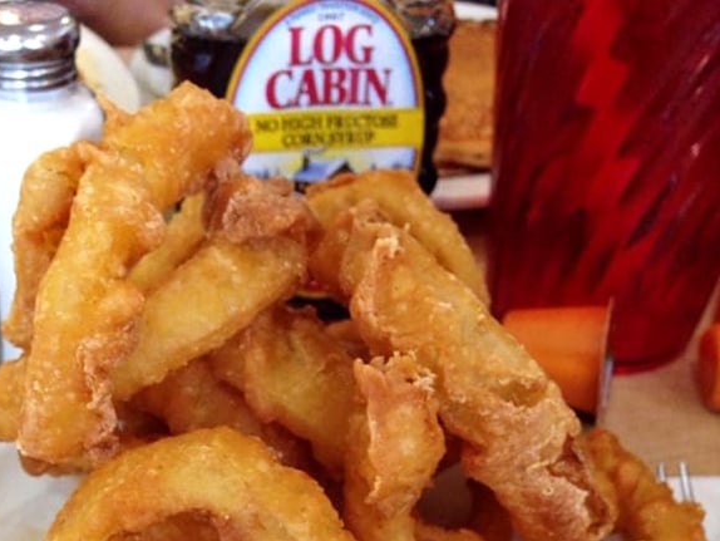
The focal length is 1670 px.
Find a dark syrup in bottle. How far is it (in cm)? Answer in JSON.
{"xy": [228, 48], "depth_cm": 50.1}
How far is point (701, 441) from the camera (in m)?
0.510
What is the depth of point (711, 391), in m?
0.521
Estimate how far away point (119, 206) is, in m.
0.378
